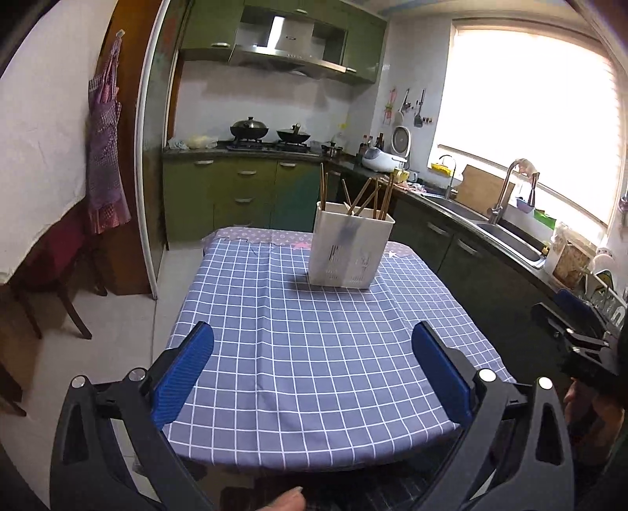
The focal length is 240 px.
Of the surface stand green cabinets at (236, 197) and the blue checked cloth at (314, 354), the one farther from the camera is the surface stand green cabinets.
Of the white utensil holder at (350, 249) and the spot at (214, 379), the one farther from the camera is the white utensil holder at (350, 249).
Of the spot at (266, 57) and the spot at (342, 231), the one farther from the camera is the spot at (266, 57).
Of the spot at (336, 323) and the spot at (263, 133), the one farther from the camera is the spot at (263, 133).
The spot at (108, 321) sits 999 millimetres from the camera.
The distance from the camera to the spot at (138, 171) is 893 millimetres.
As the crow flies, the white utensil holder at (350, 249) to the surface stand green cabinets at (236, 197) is 1525 millimetres.
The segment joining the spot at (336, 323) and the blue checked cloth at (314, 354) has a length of 81 millimetres.
